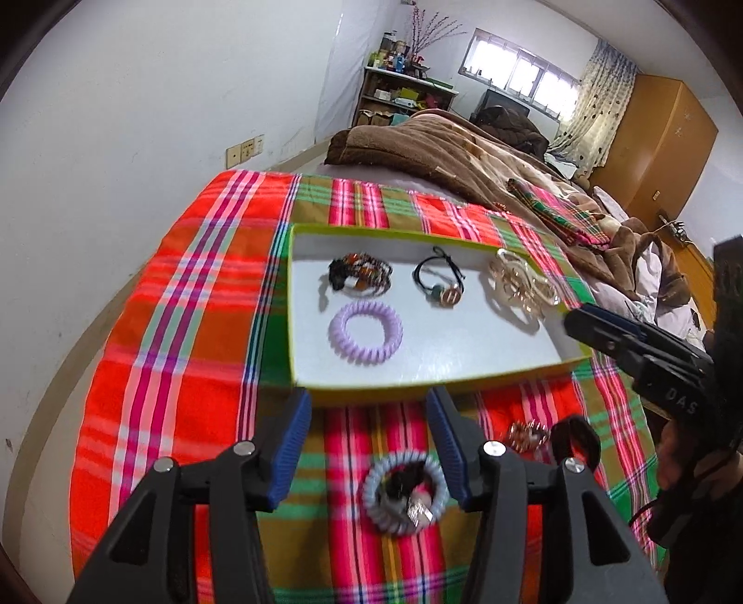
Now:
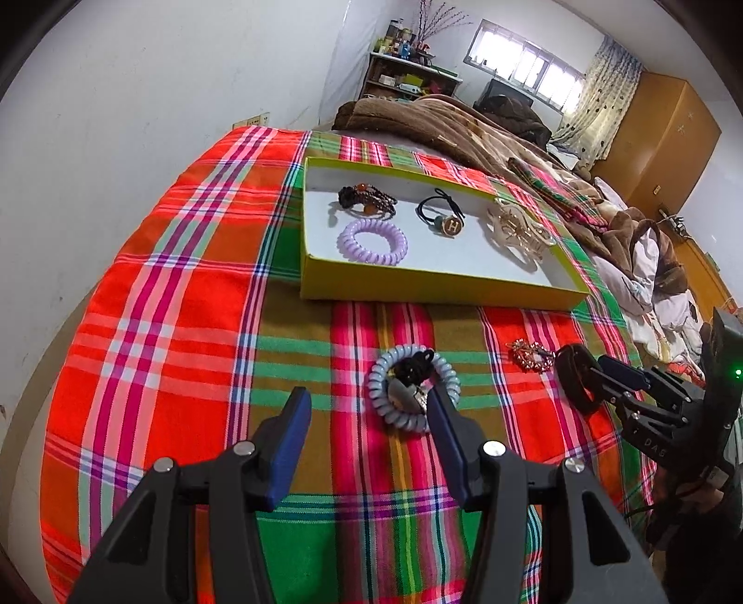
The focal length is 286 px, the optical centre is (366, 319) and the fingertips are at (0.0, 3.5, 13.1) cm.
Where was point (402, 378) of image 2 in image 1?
[393, 494]
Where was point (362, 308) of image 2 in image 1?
[355, 411]
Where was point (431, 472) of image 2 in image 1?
[419, 565]
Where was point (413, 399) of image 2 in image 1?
[402, 514]
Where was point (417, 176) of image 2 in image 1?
[414, 235]
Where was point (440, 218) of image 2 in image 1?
[438, 287]
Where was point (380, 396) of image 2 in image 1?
[373, 506]
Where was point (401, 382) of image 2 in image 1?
[391, 500]
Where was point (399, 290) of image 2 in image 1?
[392, 394]
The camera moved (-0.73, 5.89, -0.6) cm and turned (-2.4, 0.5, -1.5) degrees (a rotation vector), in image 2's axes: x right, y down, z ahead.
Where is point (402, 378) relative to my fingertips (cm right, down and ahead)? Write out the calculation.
In image 1: (393, 494)
Lens distortion: too large to triangulate
Depth by eye ~ 14.1 cm
Right of the camera = (x - centre x) * depth / focal length = (402 - 366) * 14.1 / 286 = 1.8 cm
Down from the camera = (y - centre y) * depth / focal length = (378 - 319) * 14.1 / 286 = 2.9 cm
From the fingertips = (right, down, depth) - fingertips = (1.8, 2.9, 14.1) - (0.0, 3.5, 13.1) = (1.8, -0.6, 1.0) cm
Would the fingertips close on that exact spot? maybe
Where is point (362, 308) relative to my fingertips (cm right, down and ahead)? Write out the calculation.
In image 1: (355, 411)
Lens distortion: small
Corrected for the turn = (355, 411) rotated by (2.4, -0.5, 1.5) degrees = (350, 398)
Parallax in y = 398 - 308 = 90 px
Pixels from centre = 398 - 319 = 79 px
Depth = (focal length * move down - pixels from centre * move ahead) / parallax = (286 * 5.89 - 79 * (-0.6)) / 90 = (1684.54 - (-47.4)) / 90 = 1731.94 / 90 = 19.2 cm
Right of the camera = (x - centre x) * depth / focal length = (362 - 366) * 19.2 / 286 = -0.3 cm
Down from the camera = (y - centre y) * depth / focal length = (308 - 319) * 19.2 / 286 = -0.7 cm
From the fingertips = (right, down, depth) - fingertips = (-0.3, -0.7, 19.2) - (0.0, 3.5, 13.1) = (-0.3, -4.2, 6.1) cm
Would the fingertips close on that exact spot? no
